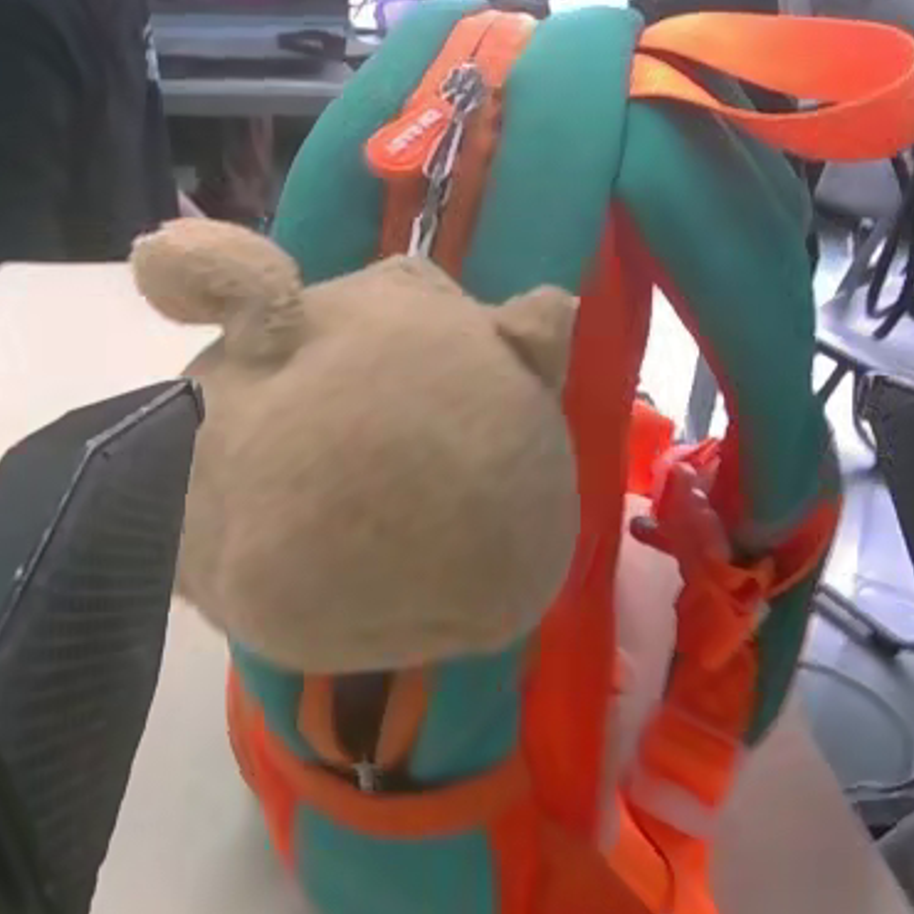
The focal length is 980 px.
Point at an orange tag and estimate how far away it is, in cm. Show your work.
Position in the image: (403, 144)
Endpoints: (374, 167), (450, 116)
Apparent size = sqrt((450 - 374)^2 + (167 - 116)^2) = 92 px
Physical size ≈ 2.0 cm
Depth = focal length * physical size / apparent size = 980 * 2.0 / 92 = 21.3 cm
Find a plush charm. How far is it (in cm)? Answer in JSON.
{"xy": [436, 470], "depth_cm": 14.3}
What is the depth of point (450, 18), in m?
0.244
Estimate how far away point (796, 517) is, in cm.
25.4
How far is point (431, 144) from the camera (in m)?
0.208
